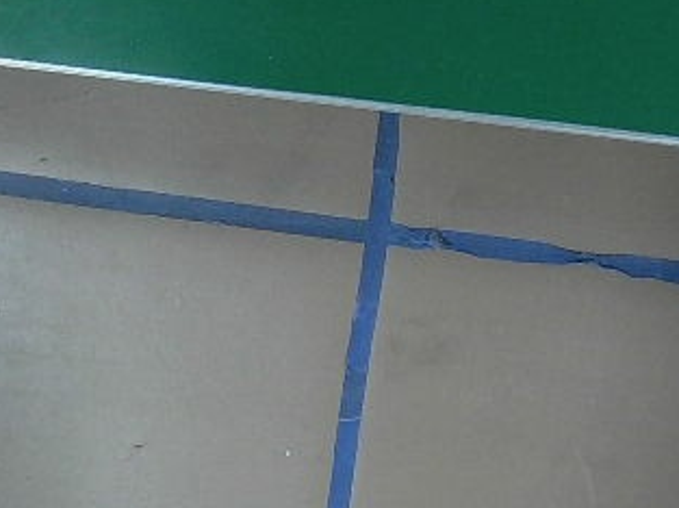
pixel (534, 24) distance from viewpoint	14.1 inches
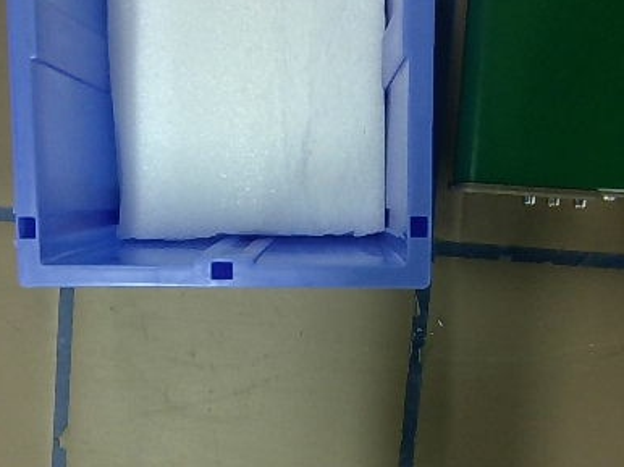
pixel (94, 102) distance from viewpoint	17.3 inches
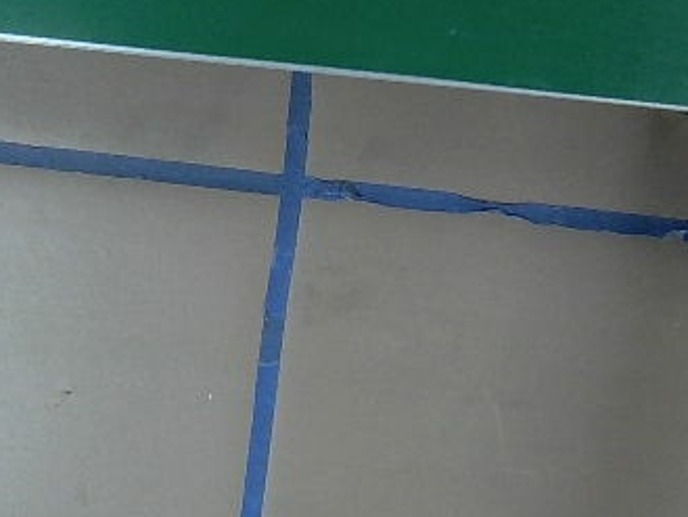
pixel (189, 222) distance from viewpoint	17.3 inches
